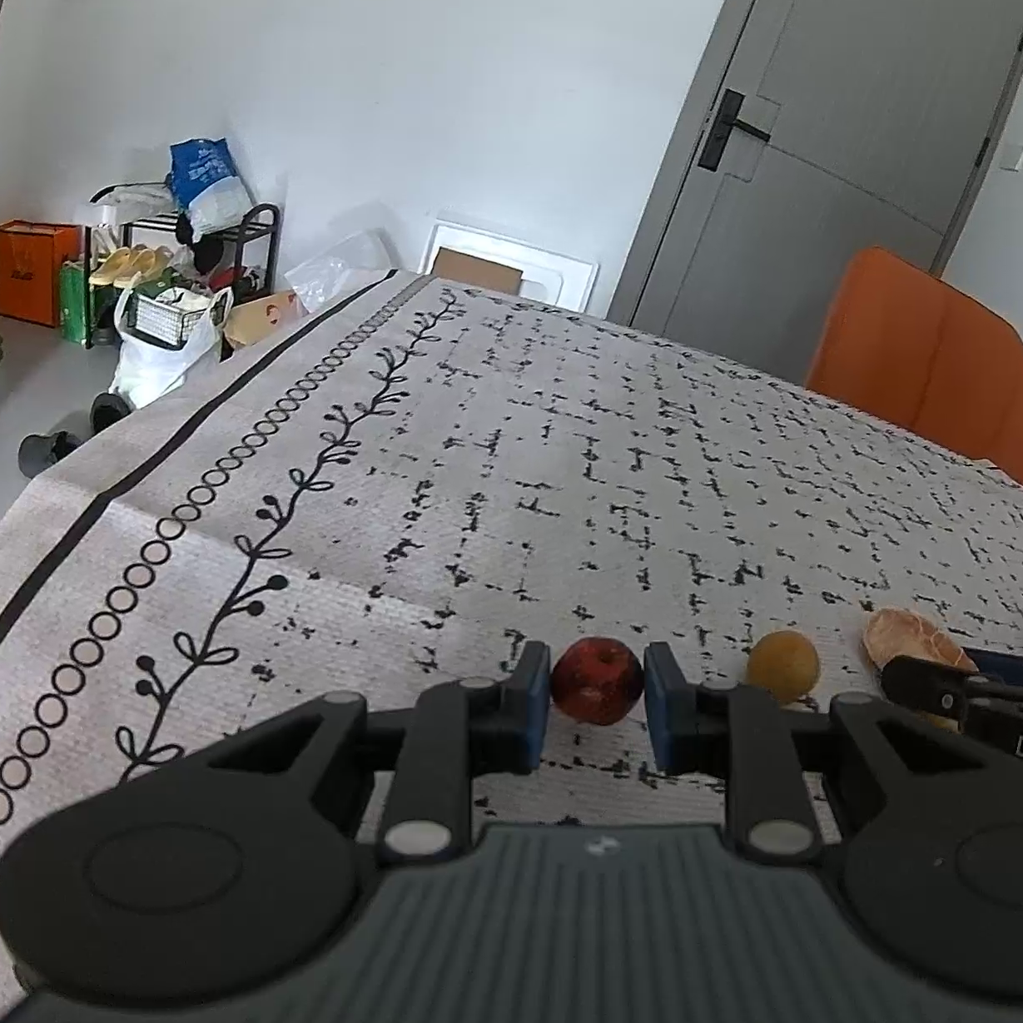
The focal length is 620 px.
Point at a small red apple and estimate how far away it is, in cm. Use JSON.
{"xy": [597, 677], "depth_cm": 13.7}
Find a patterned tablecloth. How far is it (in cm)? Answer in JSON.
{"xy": [608, 469], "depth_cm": 28.8}
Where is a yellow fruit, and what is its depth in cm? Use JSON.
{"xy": [782, 666], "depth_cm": 19.4}
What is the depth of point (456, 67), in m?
1.286
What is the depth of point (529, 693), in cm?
10.7
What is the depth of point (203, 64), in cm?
117.5
